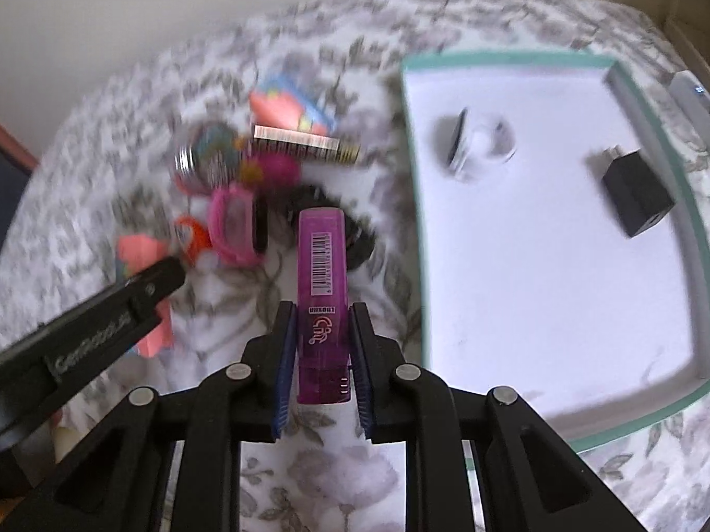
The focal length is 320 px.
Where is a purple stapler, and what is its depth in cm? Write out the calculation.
Position in the image: (322, 303)
Endpoints: (297, 306), (347, 306)
Apparent size = 347 − 297 = 50 px
Physical size ≈ 1.9 cm
Distance from the camera = focal length × physical size / apparent size = 320 × 1.9 / 50 = 12.2 cm
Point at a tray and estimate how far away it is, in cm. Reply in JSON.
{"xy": [556, 259], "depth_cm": 16.6}
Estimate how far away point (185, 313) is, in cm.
24.3
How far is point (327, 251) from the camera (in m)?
0.129
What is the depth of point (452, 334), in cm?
17.4
